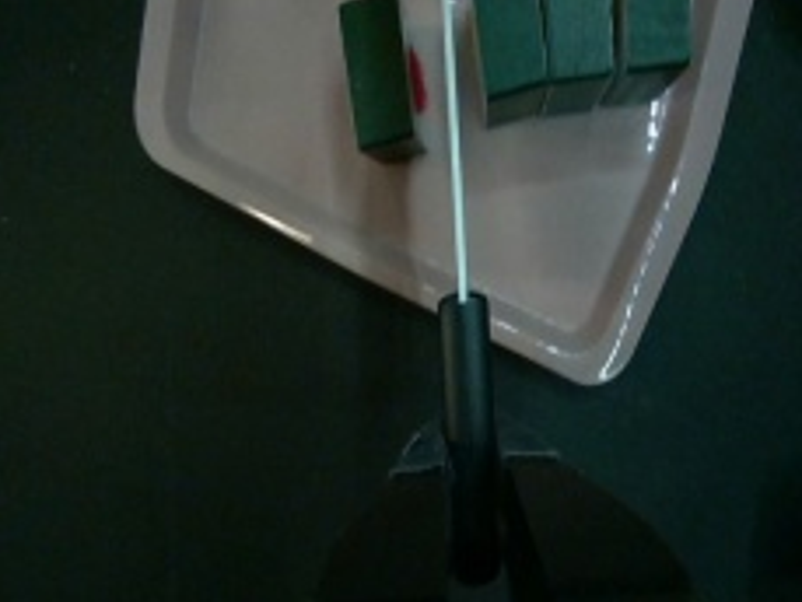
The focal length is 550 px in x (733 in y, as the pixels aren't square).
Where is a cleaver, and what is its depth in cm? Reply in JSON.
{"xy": [467, 372], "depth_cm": 12.0}
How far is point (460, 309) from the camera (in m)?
0.120
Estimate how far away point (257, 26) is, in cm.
21.6
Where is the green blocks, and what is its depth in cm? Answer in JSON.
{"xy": [558, 8], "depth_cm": 17.4}
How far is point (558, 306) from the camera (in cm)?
21.7
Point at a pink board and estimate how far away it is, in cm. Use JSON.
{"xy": [243, 155], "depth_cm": 22.0}
